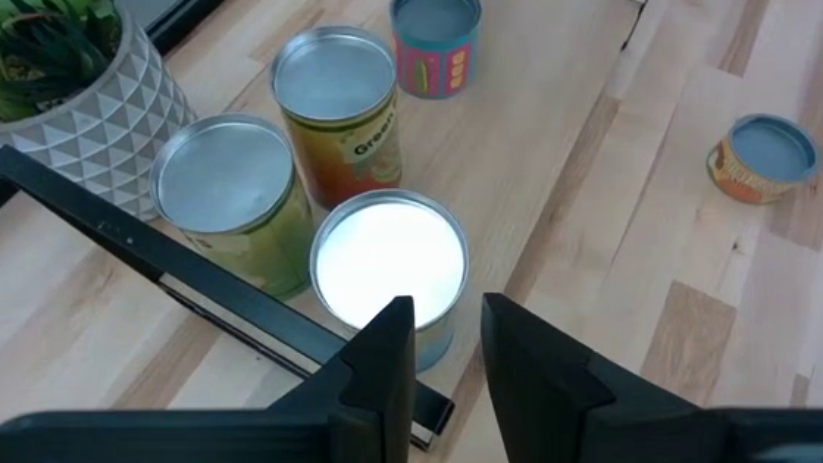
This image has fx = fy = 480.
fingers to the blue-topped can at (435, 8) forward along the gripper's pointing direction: 28.2 cm
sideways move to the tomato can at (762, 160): Right by 26.5 cm
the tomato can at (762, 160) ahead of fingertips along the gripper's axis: 26.4 cm
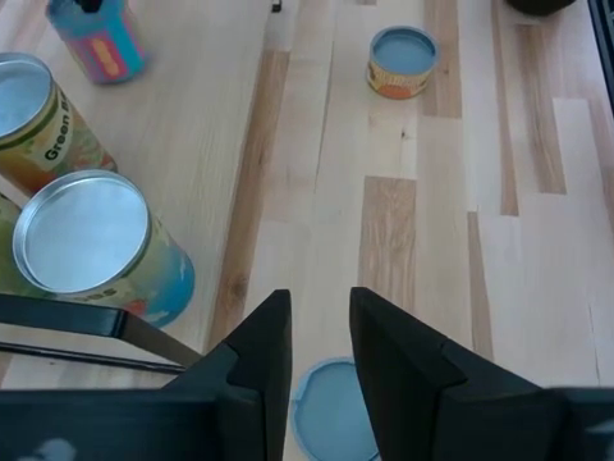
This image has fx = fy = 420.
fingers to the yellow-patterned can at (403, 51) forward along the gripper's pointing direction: 34.3 cm
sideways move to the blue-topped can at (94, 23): Left by 15.7 cm
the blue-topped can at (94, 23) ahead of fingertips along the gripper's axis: 25.9 cm
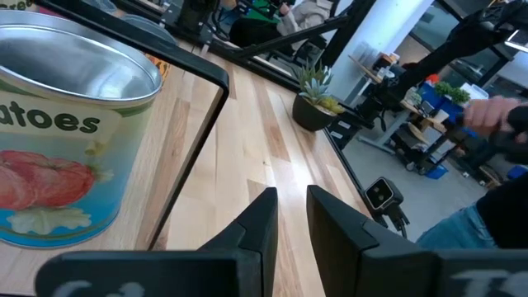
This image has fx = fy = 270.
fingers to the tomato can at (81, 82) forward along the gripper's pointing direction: 1.7 cm
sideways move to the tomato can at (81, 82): Left by 8.7 cm
